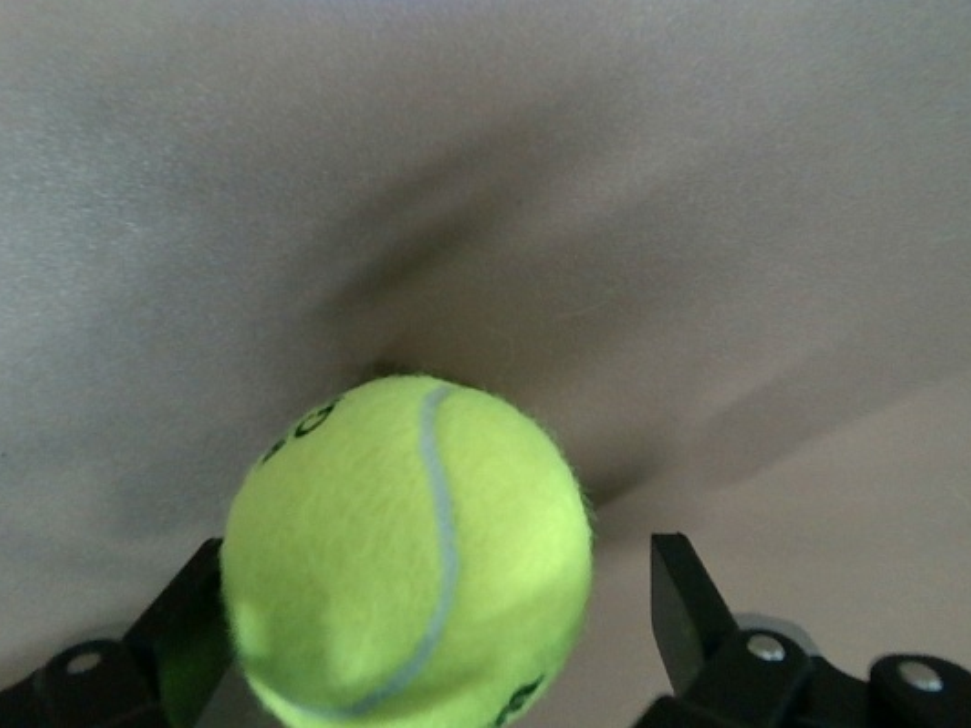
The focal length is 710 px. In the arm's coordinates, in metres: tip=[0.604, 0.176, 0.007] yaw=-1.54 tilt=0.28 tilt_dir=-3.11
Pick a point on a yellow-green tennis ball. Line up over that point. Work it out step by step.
Yellow-green tennis ball: at (409, 553)
Spot straight below the gripper: (450, 517)
Error right in the image ≈ -0.003 m
Error up in the image ≈ 0.040 m, after correcting for the viewing angle (in raw pixels, the point is below the landing spot)
Image right, in the arm's axes = (cos(yaw), sin(yaw)) = (cos(-1.54), sin(-1.54)) = (0.031, -1.000)
Image up, in the arm's axes = (-sin(yaw), cos(yaw)) = (1.000, 0.031)
Move = error right · image right + error up · image up = -0.003 · (0.031, -1.000) + 0.040 · (1.000, 0.031) = (0.040, 0.004) m
New position = tip + move = (0.604, 0.176) + (0.040, 0.004) = (0.644, 0.180) m
Length of the move = √(0.040² + 0.004²) = 0.040 m
Lined up to begin with (within 0.02 m)? 0.040 ≥ 0.02, so no
